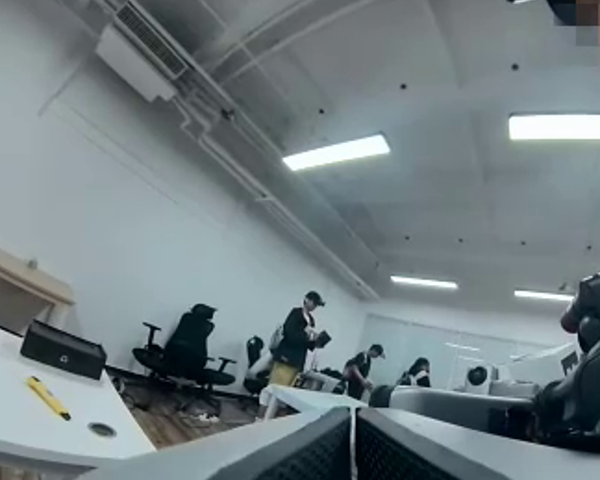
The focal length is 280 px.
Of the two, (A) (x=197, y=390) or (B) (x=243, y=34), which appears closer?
(B) (x=243, y=34)

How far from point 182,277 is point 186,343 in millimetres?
1040

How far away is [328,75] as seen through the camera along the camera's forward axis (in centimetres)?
283.0

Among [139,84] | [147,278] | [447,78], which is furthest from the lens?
[147,278]

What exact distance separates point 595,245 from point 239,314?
18.638ft

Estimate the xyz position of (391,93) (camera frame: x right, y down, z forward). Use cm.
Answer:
(90.9, -157.0, 270.9)

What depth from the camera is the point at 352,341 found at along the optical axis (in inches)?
249.01

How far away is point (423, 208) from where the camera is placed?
417.7 centimetres

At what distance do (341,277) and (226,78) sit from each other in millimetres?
4343

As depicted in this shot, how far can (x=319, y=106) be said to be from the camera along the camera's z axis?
10.770 ft

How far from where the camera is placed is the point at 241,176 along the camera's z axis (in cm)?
372.4

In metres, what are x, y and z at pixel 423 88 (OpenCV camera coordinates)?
(1.170, -1.565, 2.492)

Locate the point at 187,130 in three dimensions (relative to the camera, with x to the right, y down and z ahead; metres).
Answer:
(-1.316, -1.274, 3.185)

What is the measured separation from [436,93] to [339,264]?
325.2 cm

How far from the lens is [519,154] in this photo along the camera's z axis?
2530mm

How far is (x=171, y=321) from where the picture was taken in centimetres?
346.0

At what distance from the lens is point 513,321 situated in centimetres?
417.0

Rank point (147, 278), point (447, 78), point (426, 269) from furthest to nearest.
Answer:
point (426, 269)
point (147, 278)
point (447, 78)

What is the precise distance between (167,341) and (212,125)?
106.17 inches

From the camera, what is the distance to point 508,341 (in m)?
4.05

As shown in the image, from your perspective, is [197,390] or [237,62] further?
[197,390]

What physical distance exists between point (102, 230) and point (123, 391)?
5.687ft

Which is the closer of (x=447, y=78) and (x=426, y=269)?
(x=447, y=78)
